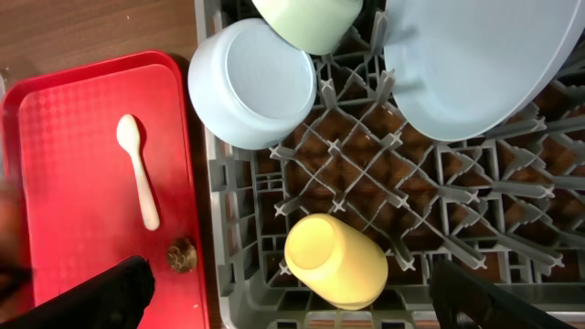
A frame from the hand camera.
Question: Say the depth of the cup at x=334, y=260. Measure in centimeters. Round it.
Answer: 23 cm.

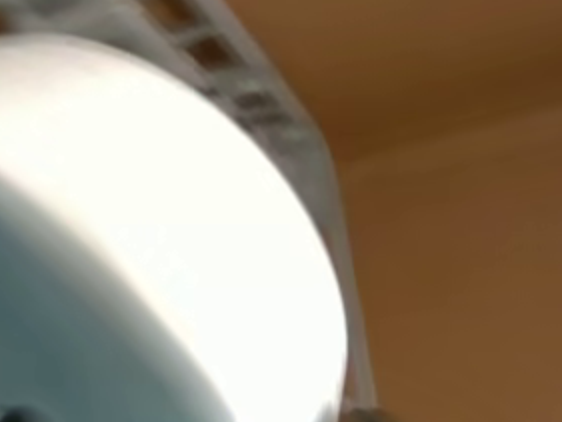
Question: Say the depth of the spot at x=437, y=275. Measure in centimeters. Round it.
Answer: 62 cm.

